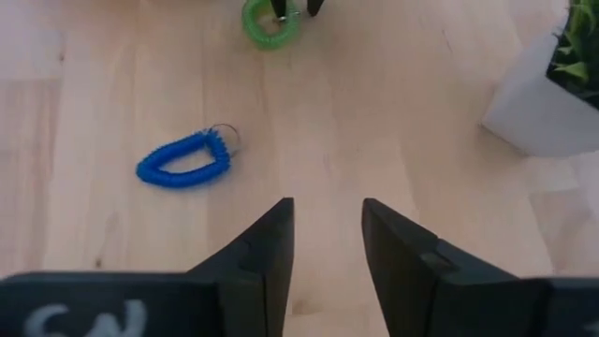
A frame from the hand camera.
Which is closest to the camera between the surface at [80, 269] and the surface at [416, 134]?
(A) the surface at [416, 134]
(B) the surface at [80, 269]
(B) the surface at [80, 269]
Can you tell if the surface at [220, 54] is closer to the camera than the surface at [182, 243]?
(A) Yes
(B) No
(B) No
Work out how far the surface at [345, 269] is from the camera's viewpoint.
(A) 0.685 m
(B) 0.195 m
(C) 0.366 m
(B) 0.195 m
Give the 3D distance separating the surface at [80, 269] and the surface at [182, 243].
(A) 0.390 m
(B) 0.108 m
(C) 0.057 m
(D) 0.205 m
(C) 0.057 m
Estimate the camera's range to the surface at [378, 108].
(A) 0.041 m
(B) 0.235 m
(C) 0.131 m
(D) 0.073 m
(B) 0.235 m
Can you measure the surface at [345, 269] to the surface at [343, 126]?
(A) 0.177 m
(B) 0.056 m
(C) 0.100 m
(C) 0.100 m
Guess how far the surface at [343, 126] is from the lens.
(A) 0.226 m
(B) 0.026 m
(C) 0.053 m
(D) 0.110 m
(A) 0.226 m
Straight-line distance, the surface at [220, 54] to the surface at [416, 134]?
(A) 0.160 m
(B) 0.348 m
(C) 0.755 m
(A) 0.160 m
